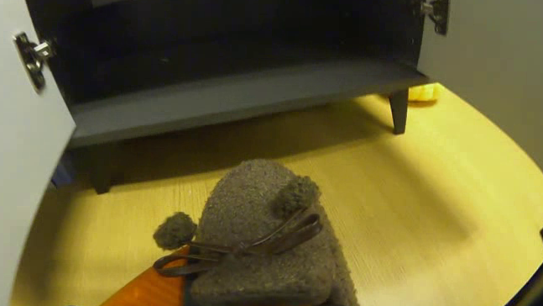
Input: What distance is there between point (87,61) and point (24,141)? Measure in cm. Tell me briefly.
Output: Best guess: 26.5 centimetres.
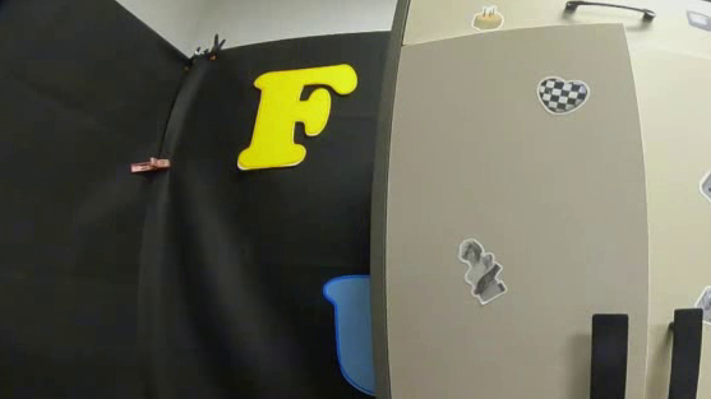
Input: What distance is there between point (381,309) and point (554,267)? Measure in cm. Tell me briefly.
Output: Best guess: 18.9 centimetres.
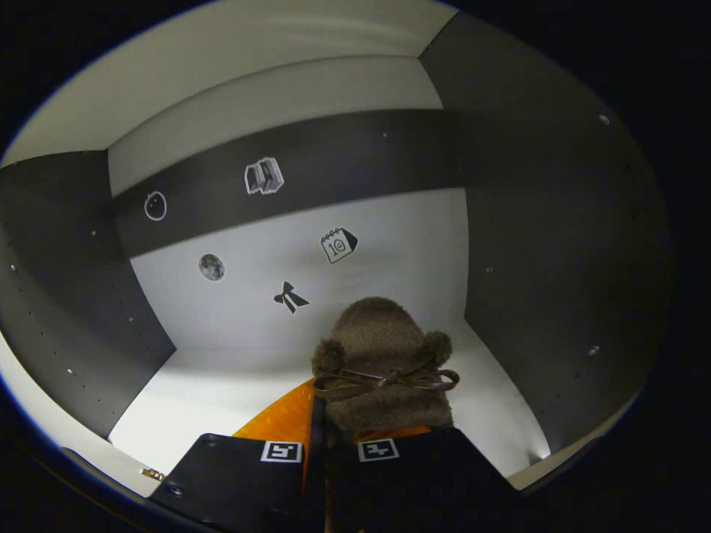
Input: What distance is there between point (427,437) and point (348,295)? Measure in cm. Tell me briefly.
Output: Best guess: 24.4 centimetres.
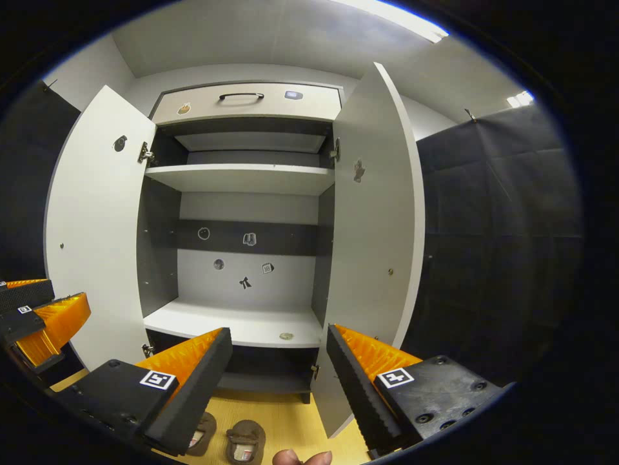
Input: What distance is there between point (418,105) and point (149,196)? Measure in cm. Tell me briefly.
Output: Best guess: 232.7 centimetres.
